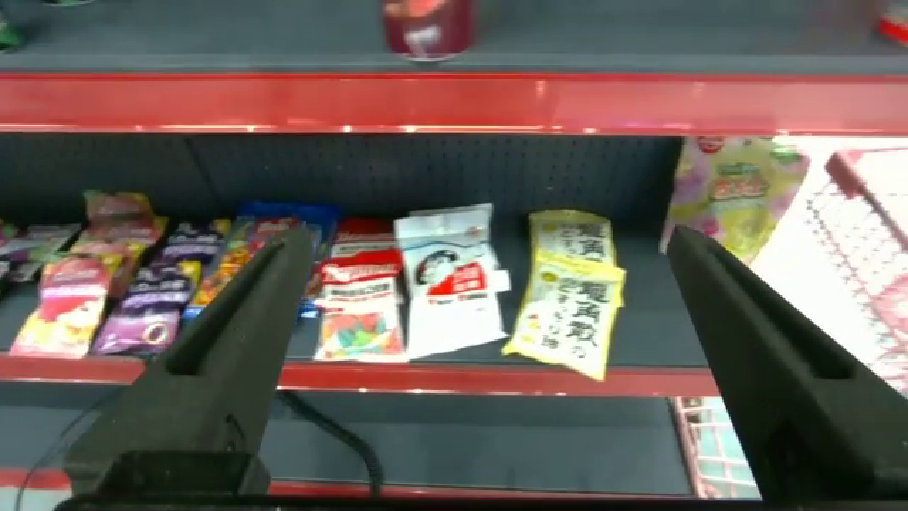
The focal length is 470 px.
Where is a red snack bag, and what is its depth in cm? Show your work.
Pixel: (361, 335)
Edge pixels: (318, 305), (396, 305)
Size in pixels = 396 − 318 = 78 px
True size ≈ 11.4 cm
Distance = focal length × true size ÷ size in pixels = 470 × 11.4 ÷ 78 = 68.7 cm
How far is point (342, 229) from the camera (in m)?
0.796
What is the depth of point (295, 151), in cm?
73.8
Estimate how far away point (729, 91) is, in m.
0.318
